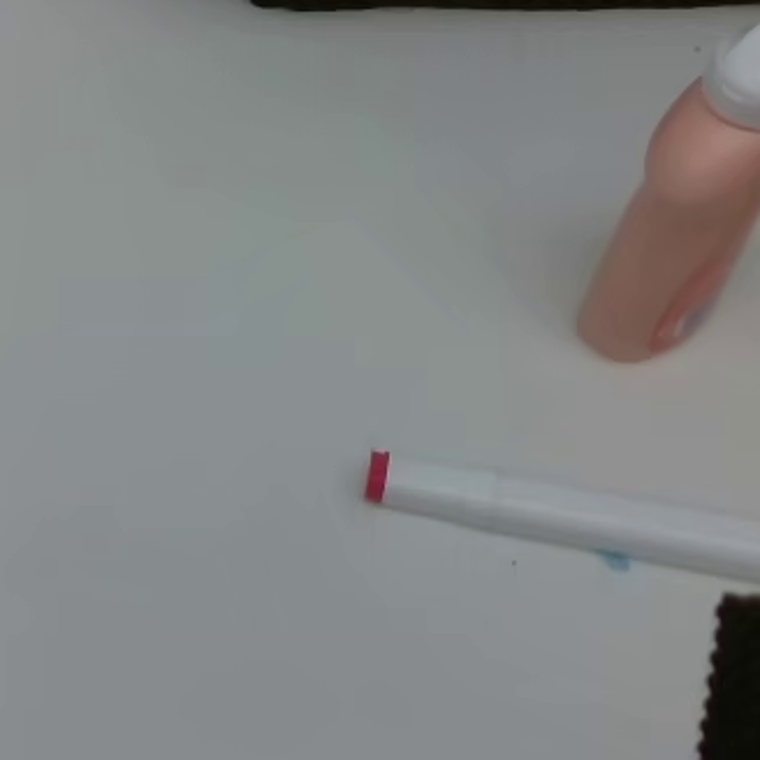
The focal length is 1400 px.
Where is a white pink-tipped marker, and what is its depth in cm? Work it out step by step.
Position in the image: (636, 524)
Endpoints: (636, 561), (646, 504)
Apparent span = sqrt((646 - 636)^2 + (561 - 504)^2) = 58 px
Real span ≈ 1.7 cm
Distance = focal length * real span / apparent span = 1400 * 1.7 / 58 = 41.0 cm
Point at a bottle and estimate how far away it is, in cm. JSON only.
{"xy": [691, 193], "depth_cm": 38.7}
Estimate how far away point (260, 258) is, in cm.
48.4
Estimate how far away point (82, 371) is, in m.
0.453
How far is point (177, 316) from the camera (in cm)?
46.8
